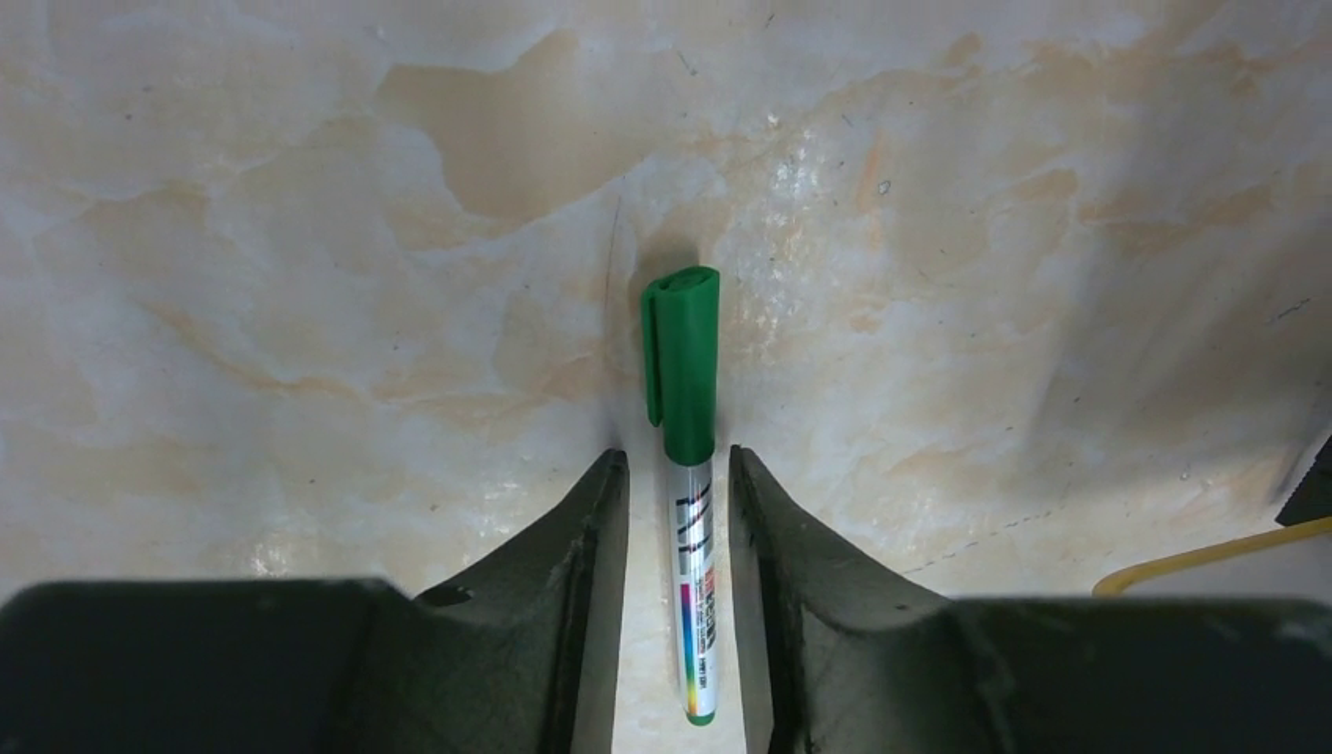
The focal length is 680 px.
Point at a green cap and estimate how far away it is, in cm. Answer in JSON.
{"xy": [682, 297], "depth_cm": 12.4}
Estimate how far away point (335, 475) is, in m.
0.14
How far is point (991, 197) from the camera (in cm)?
13.5
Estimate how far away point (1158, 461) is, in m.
0.19
